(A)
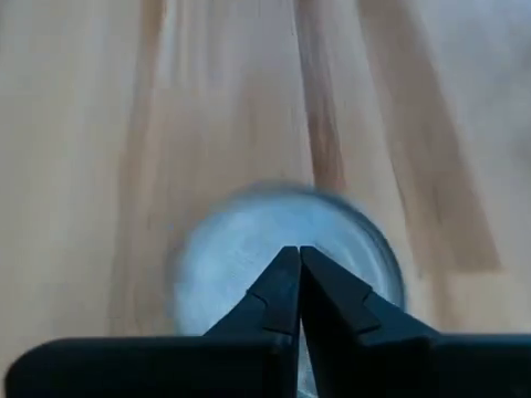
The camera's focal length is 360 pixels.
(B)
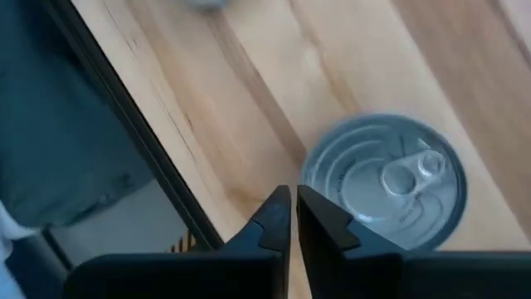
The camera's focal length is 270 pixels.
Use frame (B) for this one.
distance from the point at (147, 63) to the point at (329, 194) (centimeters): 16
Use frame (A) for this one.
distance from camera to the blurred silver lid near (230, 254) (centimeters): 16
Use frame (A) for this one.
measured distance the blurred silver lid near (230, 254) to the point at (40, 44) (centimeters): 17
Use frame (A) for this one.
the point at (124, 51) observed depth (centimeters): 21
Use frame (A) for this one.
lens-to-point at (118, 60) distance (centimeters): 21
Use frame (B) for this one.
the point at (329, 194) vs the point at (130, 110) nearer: point at (329, 194)
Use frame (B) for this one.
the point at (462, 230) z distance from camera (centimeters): 17
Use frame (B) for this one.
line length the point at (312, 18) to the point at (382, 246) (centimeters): 15
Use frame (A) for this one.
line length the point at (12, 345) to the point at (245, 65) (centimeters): 18
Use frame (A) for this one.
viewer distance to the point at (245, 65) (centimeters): 21
